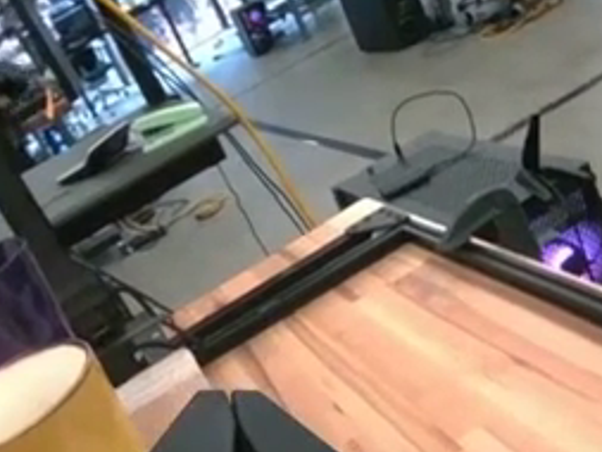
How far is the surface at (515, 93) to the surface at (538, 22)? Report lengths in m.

0.98

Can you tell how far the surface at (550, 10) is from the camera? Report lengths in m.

4.63

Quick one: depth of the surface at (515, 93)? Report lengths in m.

3.77

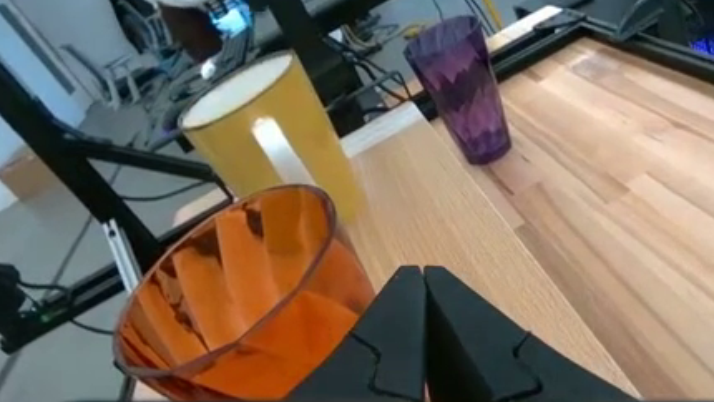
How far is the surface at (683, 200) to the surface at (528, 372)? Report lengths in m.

0.48

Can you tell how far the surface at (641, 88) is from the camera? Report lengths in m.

0.61

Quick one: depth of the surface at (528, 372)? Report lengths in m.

0.06

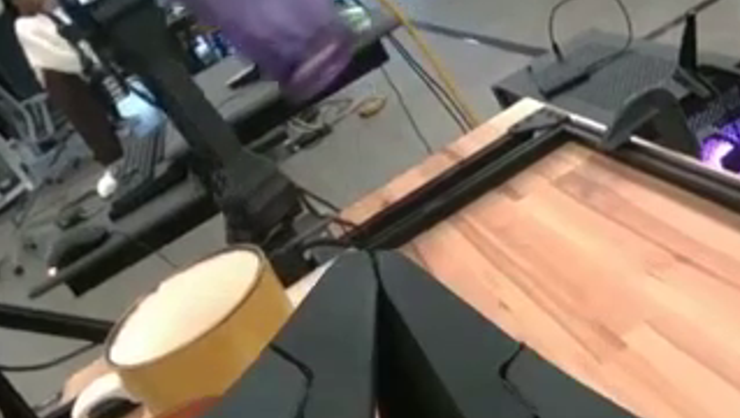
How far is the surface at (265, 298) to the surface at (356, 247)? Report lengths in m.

0.57

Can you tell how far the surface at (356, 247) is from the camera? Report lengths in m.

0.94

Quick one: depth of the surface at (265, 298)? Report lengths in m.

0.37

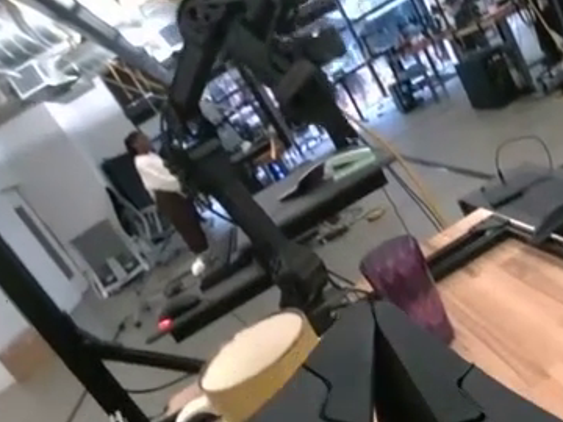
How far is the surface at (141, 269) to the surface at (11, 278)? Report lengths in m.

4.53

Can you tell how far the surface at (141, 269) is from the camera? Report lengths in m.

5.19

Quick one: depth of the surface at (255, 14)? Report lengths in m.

0.64

